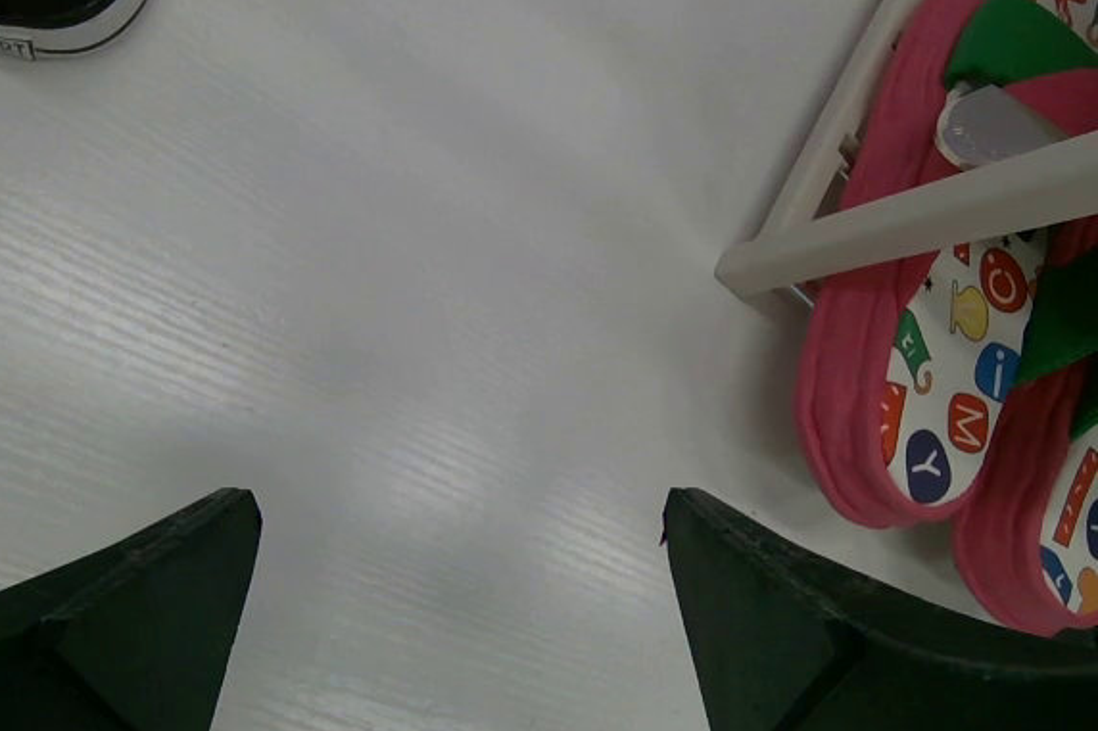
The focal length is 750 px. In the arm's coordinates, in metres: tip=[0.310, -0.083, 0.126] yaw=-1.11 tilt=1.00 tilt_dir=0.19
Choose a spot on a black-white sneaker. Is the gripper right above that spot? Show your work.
Black-white sneaker: at (29, 2)
Going straight down, the gripper lands at: (340, 486)
Offset right in the picture ≈ -0.090 m
Offset up in the picture ≈ 0.129 m
Picture right, in the arm's axes = (cos(yaw), sin(yaw)) = (cos(-1.11), sin(-1.11)) = (0.445, -0.896)
Picture up, in the arm's axes = (-sin(yaw), cos(yaw)) = (0.896, 0.445)
Move = offset right × picture right + offset up × picture up = -0.090 × (0.445, -0.896) + 0.129 × (0.896, 0.445) = (0.076, 0.138) m
Goal = tip + move = (0.310, -0.083) + (0.076, 0.138) = (0.386, 0.055) m
Distance to move = √(0.076² + 0.138²) = 0.158 m
Lined up (within 0.02 m)? 0.158 ≥ 0.02, so no
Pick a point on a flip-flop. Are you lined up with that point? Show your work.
Flip-flop: at (899, 332)
Going straight down, the gripper lands at: (340, 486)
Offset right in the picture ≈ 0.181 m
Offset up in the picture ≈ 0.053 m
Picture right, in the arm's axes = (cos(yaw), sin(yaw)) = (cos(-1.11), sin(-1.11)) = (0.445, -0.896)
Picture up, in the arm's axes = (-sin(yaw), cos(yaw)) = (0.896, 0.445)
Move = offset right × picture right + offset up × picture up = 0.181 × (0.445, -0.896) + 0.053 × (0.896, 0.445) = (0.128, -0.139) m
Goal = tip + move = (0.310, -0.083) + (0.128, -0.139) = (0.438, -0.222) m
Distance to move = √(0.128² + (-0.139)²) = 0.189 m
Lined up (within 0.02 m)? 0.189 ≥ 0.02, so no
